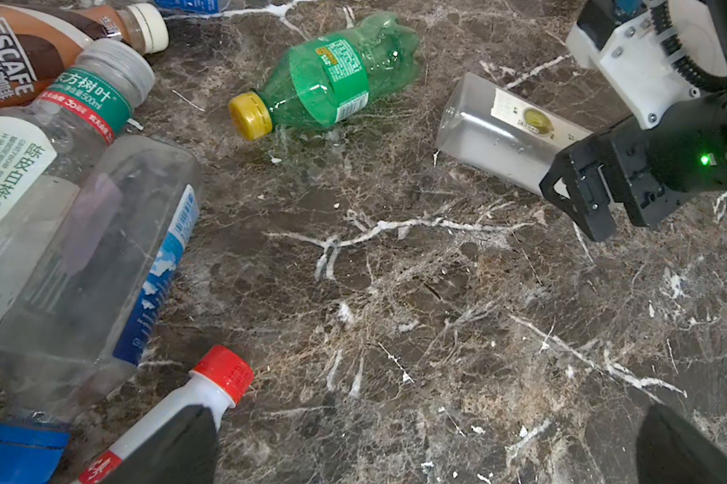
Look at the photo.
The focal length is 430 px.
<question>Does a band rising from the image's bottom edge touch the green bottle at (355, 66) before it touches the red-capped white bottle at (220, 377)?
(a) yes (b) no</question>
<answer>b</answer>
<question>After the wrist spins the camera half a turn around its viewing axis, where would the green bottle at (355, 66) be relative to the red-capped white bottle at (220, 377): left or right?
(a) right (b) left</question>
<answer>b</answer>
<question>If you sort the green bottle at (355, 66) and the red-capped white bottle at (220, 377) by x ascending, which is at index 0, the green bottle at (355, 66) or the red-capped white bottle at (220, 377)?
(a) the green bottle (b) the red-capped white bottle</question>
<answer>b</answer>
